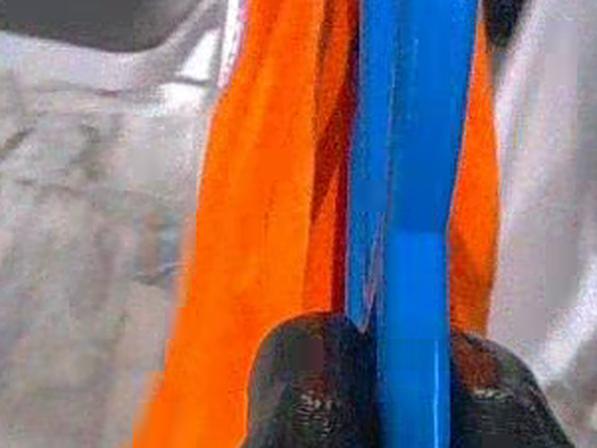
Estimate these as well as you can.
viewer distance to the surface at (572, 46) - 65.6 centimetres.
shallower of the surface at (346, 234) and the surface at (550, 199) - The surface at (346, 234).
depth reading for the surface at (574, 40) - 65.5 centimetres.
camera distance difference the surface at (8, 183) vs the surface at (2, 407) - 33.4 centimetres.
